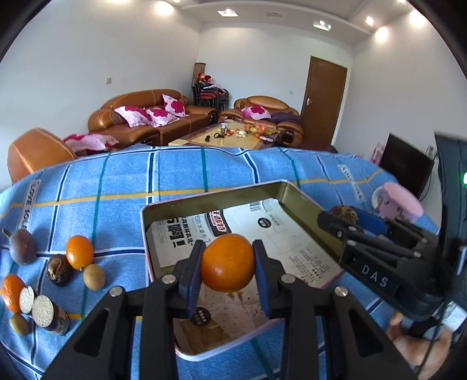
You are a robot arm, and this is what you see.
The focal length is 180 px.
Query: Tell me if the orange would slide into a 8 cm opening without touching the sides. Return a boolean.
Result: True
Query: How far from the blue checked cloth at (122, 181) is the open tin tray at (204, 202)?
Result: 12.3 cm.
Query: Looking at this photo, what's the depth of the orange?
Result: 9.4 cm.
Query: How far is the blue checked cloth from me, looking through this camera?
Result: 21.8 cm.
